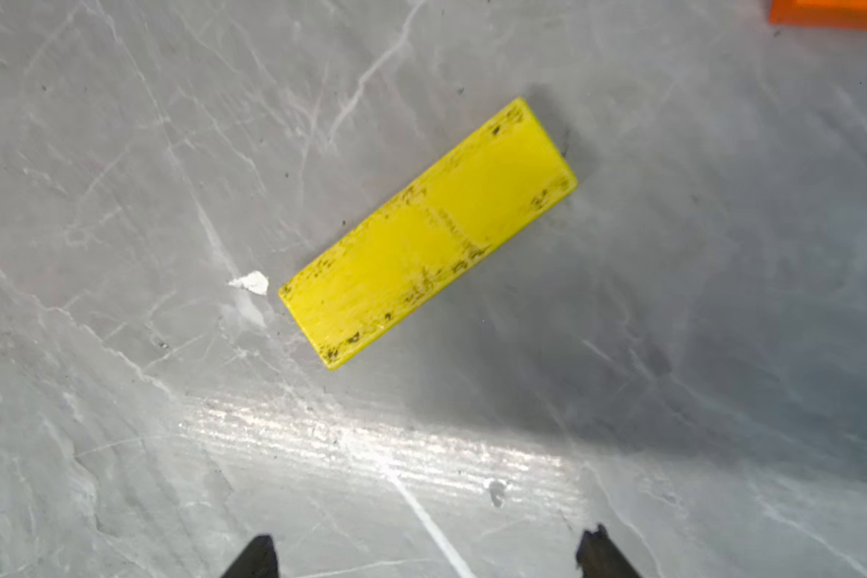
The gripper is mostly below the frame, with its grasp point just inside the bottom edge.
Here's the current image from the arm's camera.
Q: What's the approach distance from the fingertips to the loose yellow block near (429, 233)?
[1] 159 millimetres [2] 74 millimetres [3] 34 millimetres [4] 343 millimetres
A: [2]
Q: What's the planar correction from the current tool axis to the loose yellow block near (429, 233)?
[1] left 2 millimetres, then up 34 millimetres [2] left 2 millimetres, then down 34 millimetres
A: [1]
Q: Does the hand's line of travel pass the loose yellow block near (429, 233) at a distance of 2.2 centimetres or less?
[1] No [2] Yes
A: [1]
